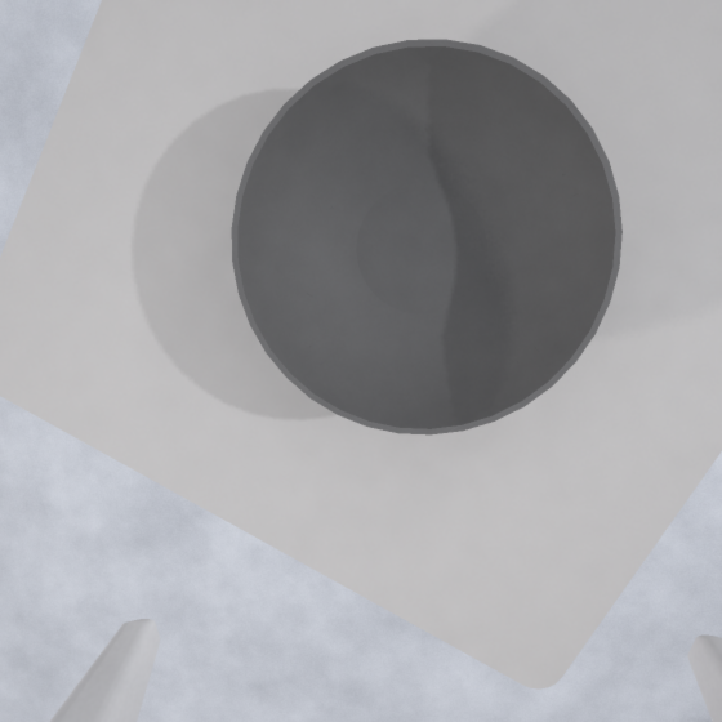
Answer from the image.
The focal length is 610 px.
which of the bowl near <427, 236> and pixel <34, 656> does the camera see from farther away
pixel <34, 656>
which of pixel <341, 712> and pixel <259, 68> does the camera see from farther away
pixel <341, 712>
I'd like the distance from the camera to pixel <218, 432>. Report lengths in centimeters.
37.7
